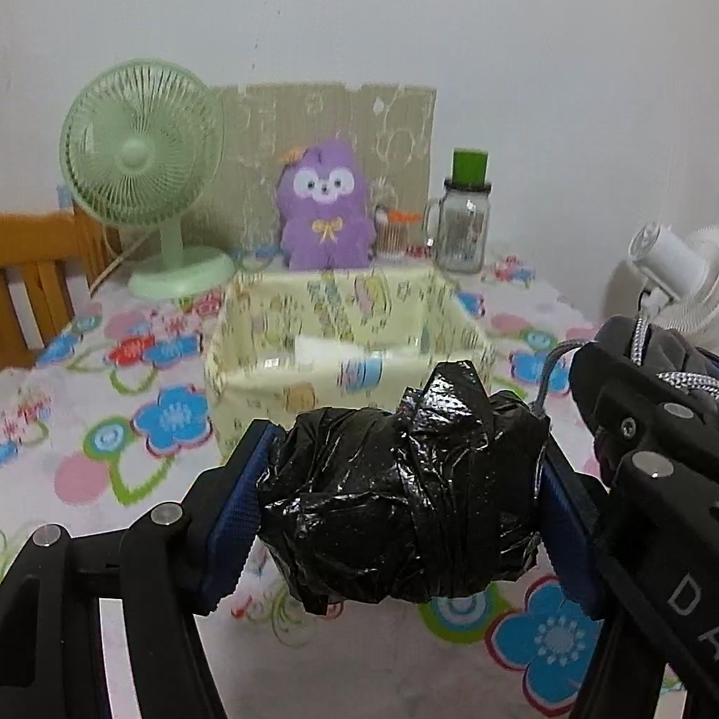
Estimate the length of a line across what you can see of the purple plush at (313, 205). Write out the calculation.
Actual size ~ 13.3 cm
Edge pixels: (278, 209), (366, 201)
Apparent size = sqrt((366 - 278)**2 + (209 - 201)**2) = 88 px
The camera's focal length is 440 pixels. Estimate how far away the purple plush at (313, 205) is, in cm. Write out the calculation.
Distance = focal length * actual size / apparent size = 440 * 13.3 / 88 = 66.5 cm
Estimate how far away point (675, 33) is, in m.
0.664
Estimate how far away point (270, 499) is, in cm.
8.8
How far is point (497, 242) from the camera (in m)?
0.820
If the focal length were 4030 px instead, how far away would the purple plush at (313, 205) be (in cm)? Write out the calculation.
Distance = focal length * actual size / apparent size = 4030 * 13.3 / 88 = 609.1 cm
